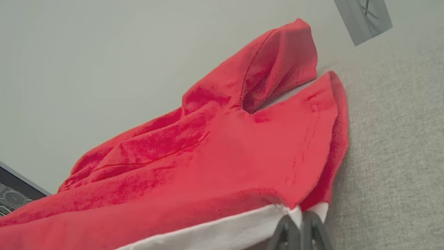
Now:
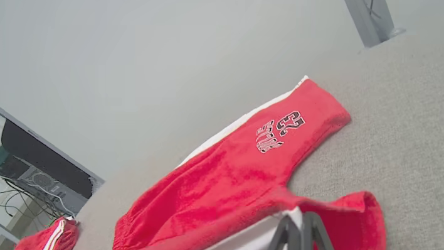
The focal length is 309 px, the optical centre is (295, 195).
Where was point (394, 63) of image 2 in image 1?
[391, 64]
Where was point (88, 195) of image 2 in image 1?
hidden
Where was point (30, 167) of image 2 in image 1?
[0, 185]
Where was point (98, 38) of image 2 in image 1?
[43, 44]
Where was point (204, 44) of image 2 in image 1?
[166, 51]
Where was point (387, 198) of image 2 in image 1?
out of view
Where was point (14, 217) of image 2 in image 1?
out of view
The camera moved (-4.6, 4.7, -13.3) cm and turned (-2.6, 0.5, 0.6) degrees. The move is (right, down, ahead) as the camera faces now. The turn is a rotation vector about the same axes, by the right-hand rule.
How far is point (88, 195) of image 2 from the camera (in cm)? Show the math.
Same point in image 1: hidden, so can't triangulate
Estimated depth ≈ 163.0 cm
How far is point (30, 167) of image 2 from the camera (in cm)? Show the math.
Same point in image 1: (0, 185)
Lens distortion: too large to triangulate
Estimated depth ≈ 142.5 cm
